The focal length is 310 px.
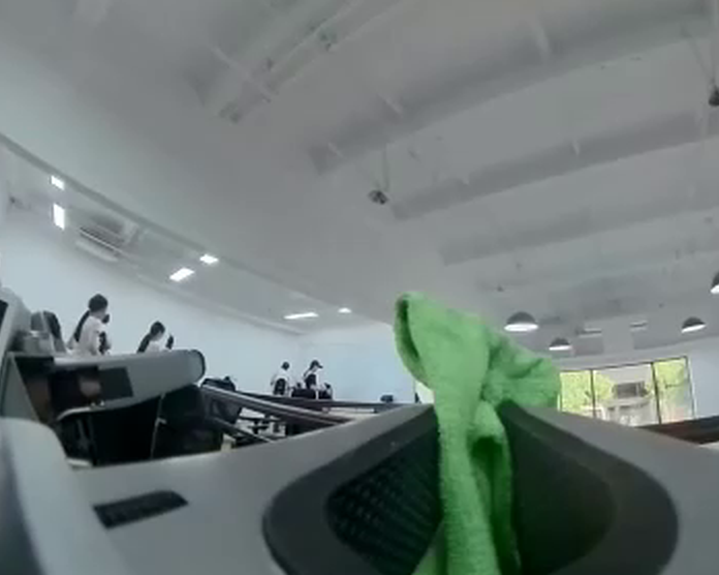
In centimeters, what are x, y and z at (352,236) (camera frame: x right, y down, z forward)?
(-12.3, -75.3, 472.4)

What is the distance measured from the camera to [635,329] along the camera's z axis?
4751 mm

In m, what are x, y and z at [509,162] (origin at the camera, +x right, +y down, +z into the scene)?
(1.687, -1.476, 3.123)

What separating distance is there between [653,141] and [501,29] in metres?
2.162

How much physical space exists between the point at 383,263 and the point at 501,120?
10.150 ft

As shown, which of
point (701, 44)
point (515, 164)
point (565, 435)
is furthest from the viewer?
point (515, 164)

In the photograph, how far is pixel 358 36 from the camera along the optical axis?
208.1 centimetres

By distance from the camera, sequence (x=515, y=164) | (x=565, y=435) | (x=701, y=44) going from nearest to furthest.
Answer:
(x=565, y=435)
(x=701, y=44)
(x=515, y=164)

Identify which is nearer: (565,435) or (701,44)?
(565,435)

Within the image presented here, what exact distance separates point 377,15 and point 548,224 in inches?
140.50

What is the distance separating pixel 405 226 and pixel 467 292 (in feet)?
7.279

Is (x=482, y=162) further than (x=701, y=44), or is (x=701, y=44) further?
(x=482, y=162)

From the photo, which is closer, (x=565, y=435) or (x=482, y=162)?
(x=565, y=435)

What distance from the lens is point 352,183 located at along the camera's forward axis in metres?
3.962

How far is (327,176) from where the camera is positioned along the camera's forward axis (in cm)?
392.8

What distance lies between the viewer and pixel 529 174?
3128 millimetres

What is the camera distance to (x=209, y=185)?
11.567 feet

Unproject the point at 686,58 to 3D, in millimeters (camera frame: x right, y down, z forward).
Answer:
(2600, -1959, 1187)

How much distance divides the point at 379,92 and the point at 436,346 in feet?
10.177

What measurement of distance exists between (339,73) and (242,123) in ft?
4.241

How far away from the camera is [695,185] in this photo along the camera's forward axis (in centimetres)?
218.3

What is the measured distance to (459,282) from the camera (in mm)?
5928

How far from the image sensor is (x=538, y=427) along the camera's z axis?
8.0 centimetres
